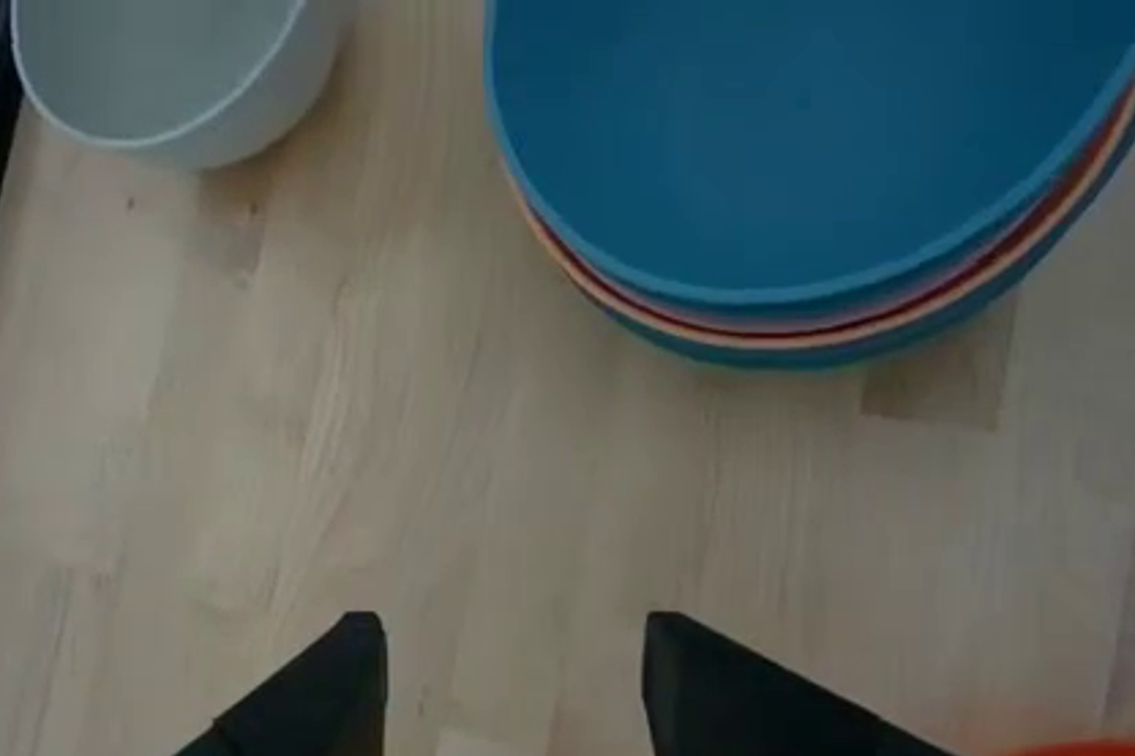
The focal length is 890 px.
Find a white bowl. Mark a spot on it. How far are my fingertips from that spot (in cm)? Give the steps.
Where the fingertips would meet: pixel (528, 654), depth ≈ 11.0 cm
White bowl: pixel (175, 80), depth ≈ 42.0 cm
Forward = object depth - fingertip depth = 42.0 - 11.0 = 31.0 cm
Right of the fingertips ≈ -13.9 cm
Down from the fingertips ≈ -21.9 cm
Total distance = √(forward² + right² + down²) = √(31.0² + (-13.9)² + (-21.9)²) = 40.4 cm
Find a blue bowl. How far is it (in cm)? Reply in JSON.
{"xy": [830, 356], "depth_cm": 24.6}
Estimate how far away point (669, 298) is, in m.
0.225
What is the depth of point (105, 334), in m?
0.432
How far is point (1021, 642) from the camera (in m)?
0.289
